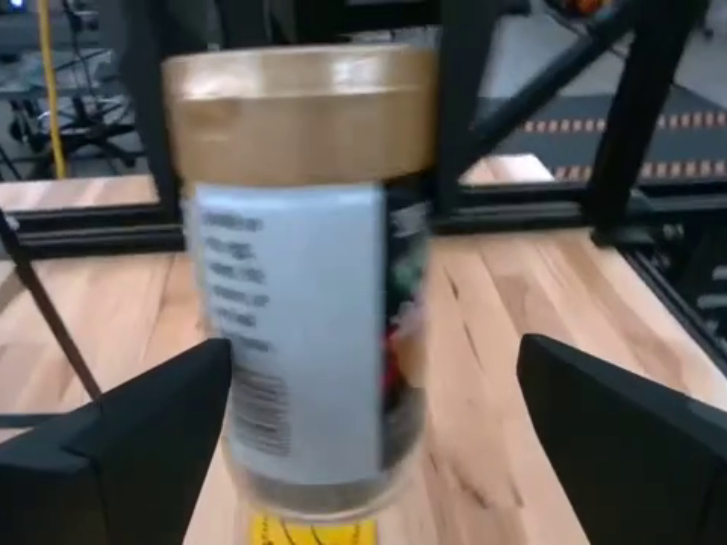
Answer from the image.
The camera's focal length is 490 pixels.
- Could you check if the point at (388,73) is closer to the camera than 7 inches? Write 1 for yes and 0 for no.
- 1
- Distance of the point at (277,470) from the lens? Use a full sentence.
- From the viewpoint of this photo, the point at (277,470) is 4 inches away.
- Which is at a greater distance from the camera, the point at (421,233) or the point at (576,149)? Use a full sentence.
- Checking the point at (421,233) against the point at (576,149), the farther from the camera turns out to be the point at (576,149).
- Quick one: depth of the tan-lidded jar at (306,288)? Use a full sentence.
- The z-distance from the camera to the tan-lidded jar at (306,288) is 4 inches.
